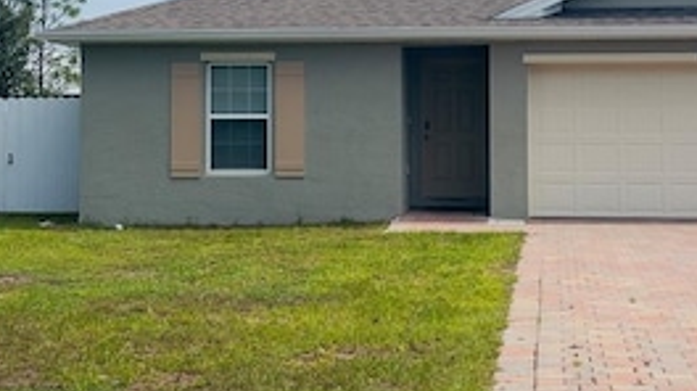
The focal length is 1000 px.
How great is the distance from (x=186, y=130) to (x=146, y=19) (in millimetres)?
1607

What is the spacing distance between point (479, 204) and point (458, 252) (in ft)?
14.0

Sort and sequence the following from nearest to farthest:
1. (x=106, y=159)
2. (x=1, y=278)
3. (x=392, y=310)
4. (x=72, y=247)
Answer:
(x=392, y=310) → (x=1, y=278) → (x=72, y=247) → (x=106, y=159)

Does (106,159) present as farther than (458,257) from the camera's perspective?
Yes

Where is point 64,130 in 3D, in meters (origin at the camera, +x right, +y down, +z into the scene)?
(-4.13, -0.97, 15.09)

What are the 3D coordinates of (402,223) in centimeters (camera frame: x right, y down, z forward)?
(70, 34, 1272)

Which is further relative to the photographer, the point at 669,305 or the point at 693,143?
the point at 693,143

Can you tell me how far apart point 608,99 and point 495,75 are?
1516mm

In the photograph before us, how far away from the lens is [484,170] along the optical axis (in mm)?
14371

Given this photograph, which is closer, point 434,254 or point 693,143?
point 434,254

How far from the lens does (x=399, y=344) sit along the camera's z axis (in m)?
6.35

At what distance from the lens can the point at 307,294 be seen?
26.7 ft

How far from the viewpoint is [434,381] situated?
5493mm

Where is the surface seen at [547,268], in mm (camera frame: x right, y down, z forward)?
(1864, 671, 9336)

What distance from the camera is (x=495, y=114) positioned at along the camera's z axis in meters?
12.8

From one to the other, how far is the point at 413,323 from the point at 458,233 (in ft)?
15.9

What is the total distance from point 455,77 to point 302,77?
243 cm

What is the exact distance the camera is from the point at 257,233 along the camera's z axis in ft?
40.7

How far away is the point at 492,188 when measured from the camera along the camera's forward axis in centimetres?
1294

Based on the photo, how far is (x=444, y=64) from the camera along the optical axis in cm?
1425

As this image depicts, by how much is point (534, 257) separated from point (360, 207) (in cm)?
364

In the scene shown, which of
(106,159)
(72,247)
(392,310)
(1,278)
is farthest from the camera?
(106,159)

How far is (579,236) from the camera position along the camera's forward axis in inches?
448
